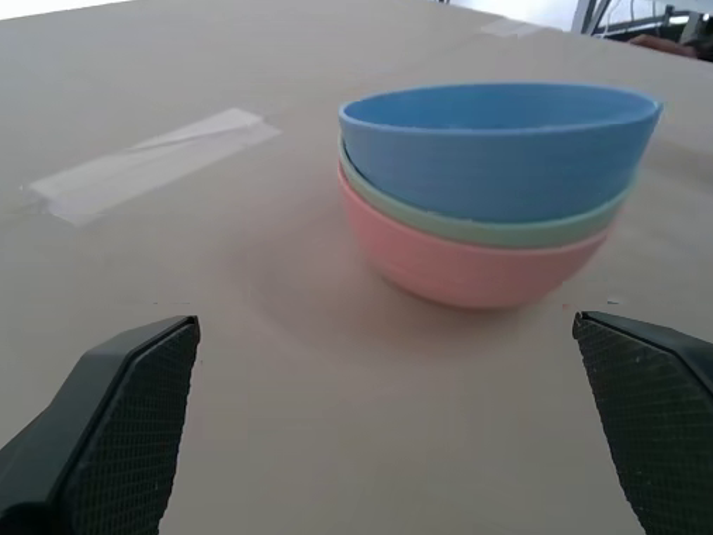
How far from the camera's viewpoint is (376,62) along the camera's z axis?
0.592 m

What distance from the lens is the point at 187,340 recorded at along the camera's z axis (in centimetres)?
9.4

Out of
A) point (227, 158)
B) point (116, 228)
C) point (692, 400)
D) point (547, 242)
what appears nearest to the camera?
point (692, 400)

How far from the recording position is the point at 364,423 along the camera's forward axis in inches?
8.52

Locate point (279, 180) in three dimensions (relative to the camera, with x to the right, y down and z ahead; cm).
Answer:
(-5.2, -5.8, 37.3)

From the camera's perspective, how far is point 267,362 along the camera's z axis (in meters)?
0.240

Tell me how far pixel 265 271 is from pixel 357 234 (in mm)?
58

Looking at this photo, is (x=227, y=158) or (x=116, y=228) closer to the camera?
(x=116, y=228)

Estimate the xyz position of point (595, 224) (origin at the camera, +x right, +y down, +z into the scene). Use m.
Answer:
(0.099, -0.018, 0.234)

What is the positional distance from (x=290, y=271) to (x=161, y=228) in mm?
86

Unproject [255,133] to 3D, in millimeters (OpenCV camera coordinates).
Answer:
(-79, -104, 431)

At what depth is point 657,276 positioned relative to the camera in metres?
0.309

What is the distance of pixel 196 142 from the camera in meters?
0.411

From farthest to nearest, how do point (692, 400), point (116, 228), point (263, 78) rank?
point (263, 78)
point (116, 228)
point (692, 400)

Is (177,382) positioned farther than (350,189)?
No

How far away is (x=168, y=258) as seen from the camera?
0.973ft

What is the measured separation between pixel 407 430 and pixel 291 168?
228 millimetres

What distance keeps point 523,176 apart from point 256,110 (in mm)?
311

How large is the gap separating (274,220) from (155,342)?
0.835ft

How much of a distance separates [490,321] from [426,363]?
0.147 ft

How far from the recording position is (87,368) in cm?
7.3

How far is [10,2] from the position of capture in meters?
0.831

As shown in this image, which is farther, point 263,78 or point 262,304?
point 263,78
